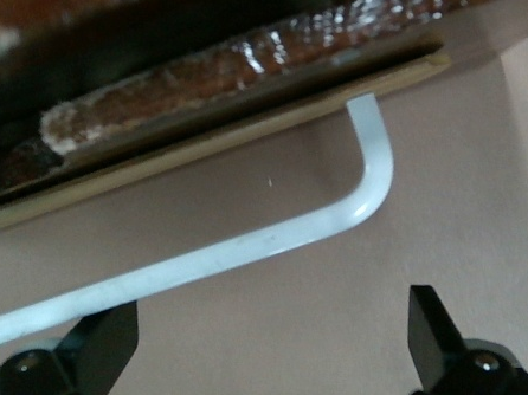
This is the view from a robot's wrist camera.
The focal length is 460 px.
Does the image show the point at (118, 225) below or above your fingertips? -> above
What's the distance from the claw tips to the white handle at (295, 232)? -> 2.8 inches
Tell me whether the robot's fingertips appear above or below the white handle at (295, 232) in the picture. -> below
